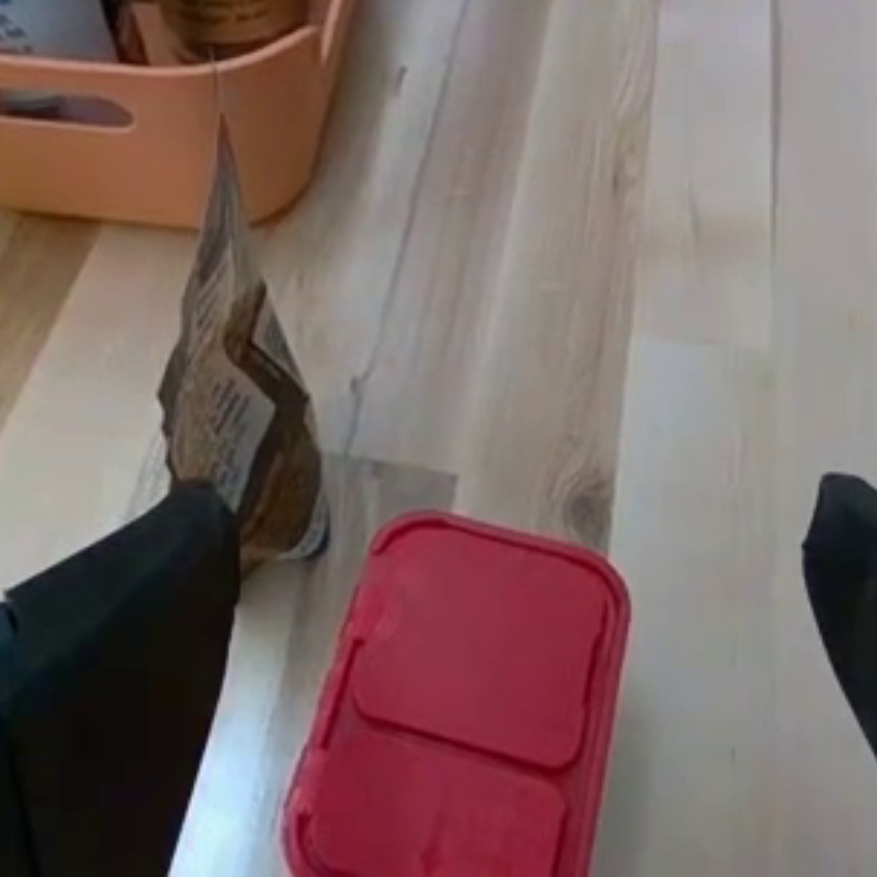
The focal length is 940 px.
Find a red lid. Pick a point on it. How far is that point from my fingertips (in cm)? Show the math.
Where the fingertips would meet: at (521, 529), depth ≈ 11.0 cm
Red lid: at (455, 733), depth ≈ 15.2 cm
Forward = object depth - fingertip depth = 15.2 - 11.0 = 4.2 cm
Right of the fingertips ≈ -0.7 cm
Down from the fingertips ≈ 4.1 cm
Straight-line distance = √(forward² + right² + down²) = √(4.2² + (-0.7)² + 4.1²) = 5.9 cm
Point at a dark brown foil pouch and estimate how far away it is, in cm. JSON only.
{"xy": [235, 400], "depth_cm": 20.9}
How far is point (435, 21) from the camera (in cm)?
37.3
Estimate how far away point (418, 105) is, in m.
0.347
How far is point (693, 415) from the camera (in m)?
0.280
